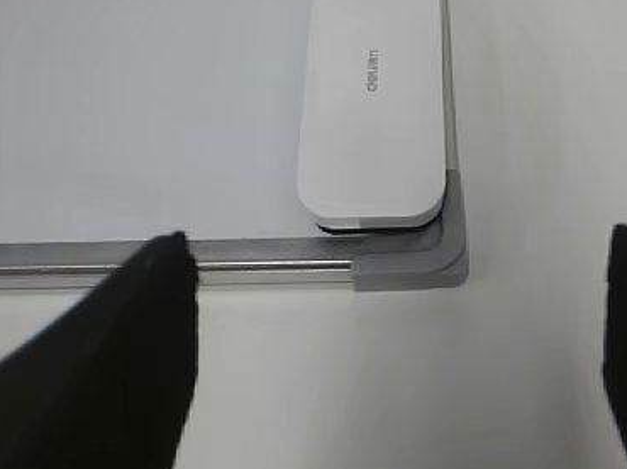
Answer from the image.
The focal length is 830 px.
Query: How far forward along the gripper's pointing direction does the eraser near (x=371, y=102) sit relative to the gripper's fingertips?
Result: Approx. 223 millimeters
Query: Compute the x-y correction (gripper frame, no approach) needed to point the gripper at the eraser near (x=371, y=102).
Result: Left 7 millimeters and down 69 millimeters
